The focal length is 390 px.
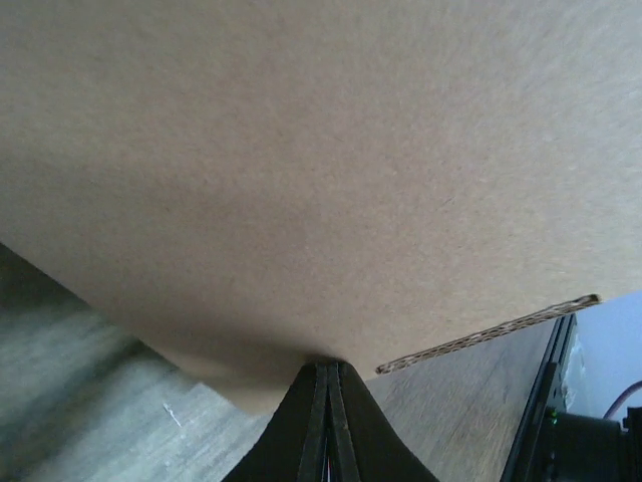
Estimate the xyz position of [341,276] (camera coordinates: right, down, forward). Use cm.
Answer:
(0.3, 0.7, 8.3)

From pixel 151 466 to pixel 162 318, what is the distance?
1.71 inches

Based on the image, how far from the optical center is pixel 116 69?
5.8 centimetres

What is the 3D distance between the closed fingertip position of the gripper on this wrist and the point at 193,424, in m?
0.048

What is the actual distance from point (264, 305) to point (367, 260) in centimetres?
2.7

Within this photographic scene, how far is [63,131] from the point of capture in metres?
0.065

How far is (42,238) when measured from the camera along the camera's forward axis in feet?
0.259

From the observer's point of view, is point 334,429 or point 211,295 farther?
point 211,295

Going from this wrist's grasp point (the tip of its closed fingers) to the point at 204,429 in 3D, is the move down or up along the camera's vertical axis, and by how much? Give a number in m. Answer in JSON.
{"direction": "down", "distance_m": 0.021}

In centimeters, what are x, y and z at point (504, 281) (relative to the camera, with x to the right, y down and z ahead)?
(3.7, 0.8, 8.2)

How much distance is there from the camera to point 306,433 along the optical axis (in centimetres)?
6.2

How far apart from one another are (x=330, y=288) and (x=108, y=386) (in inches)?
2.48

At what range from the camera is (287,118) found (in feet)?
0.202

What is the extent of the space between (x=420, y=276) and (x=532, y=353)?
0.402 meters

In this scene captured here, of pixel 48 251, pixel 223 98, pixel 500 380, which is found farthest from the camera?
pixel 500 380

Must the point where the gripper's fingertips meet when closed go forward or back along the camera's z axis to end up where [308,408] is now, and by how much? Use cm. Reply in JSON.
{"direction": "back", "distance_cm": 2.4}

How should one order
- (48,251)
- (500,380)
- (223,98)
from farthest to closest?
1. (500,380)
2. (48,251)
3. (223,98)

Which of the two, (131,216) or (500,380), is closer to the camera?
(131,216)

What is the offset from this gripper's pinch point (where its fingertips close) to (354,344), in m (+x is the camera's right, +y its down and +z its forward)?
(0.007, -0.010, 0.002)

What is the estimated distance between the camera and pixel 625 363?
61.1 centimetres

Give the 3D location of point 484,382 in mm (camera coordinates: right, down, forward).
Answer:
(122, 105, 299)

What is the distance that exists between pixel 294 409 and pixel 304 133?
48 mm

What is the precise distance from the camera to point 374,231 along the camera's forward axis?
7.5 centimetres

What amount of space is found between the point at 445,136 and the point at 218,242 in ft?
0.154

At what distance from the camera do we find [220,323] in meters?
0.095

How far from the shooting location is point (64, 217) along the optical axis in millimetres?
75

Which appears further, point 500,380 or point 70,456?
point 500,380
